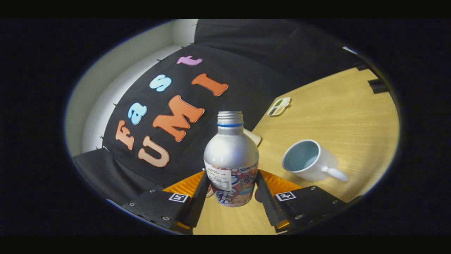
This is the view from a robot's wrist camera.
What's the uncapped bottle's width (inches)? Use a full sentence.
The estimated width of the uncapped bottle is 2 inches.
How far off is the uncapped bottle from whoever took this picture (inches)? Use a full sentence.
Relative to the camera, the uncapped bottle sits at a depth of 4 inches.
